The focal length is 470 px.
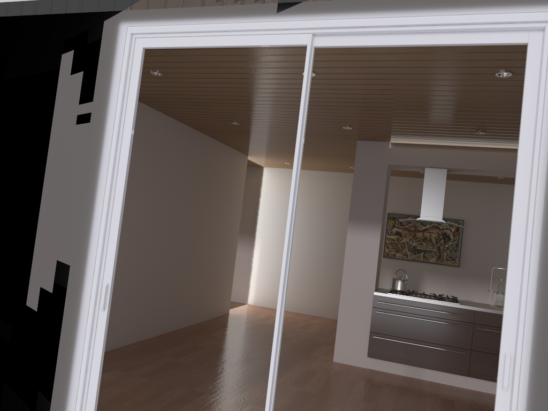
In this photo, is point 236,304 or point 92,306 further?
point 236,304

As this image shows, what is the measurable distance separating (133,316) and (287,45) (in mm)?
3955

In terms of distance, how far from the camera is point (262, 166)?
934cm

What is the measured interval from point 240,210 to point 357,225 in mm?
2826

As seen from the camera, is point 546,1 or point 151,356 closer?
point 546,1

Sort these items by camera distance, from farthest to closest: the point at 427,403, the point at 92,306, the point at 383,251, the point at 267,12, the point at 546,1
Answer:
1. the point at 383,251
2. the point at 427,403
3. the point at 92,306
4. the point at 267,12
5. the point at 546,1

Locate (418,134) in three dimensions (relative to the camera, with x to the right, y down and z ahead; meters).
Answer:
(1.58, -0.77, 5.17)

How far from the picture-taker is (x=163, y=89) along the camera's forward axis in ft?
15.0

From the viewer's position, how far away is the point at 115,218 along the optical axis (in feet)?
9.20

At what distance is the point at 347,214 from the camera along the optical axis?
345 inches

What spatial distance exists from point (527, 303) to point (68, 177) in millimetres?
2574

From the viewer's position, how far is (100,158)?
284cm

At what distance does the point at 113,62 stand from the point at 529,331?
264 centimetres

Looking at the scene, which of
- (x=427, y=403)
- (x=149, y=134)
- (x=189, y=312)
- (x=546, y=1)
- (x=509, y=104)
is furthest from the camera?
(x=189, y=312)

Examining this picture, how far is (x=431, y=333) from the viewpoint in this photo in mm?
5309

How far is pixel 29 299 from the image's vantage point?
2919 millimetres

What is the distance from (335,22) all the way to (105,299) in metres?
2.02

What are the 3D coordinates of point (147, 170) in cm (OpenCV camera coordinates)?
(-145, -39, 543)

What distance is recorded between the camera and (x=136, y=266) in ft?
17.7

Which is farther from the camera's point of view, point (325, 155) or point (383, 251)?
point (383, 251)

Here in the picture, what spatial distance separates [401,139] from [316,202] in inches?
142

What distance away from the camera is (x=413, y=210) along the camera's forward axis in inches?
330

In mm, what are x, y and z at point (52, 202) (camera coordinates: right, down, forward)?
(-1365, -18, 2927)
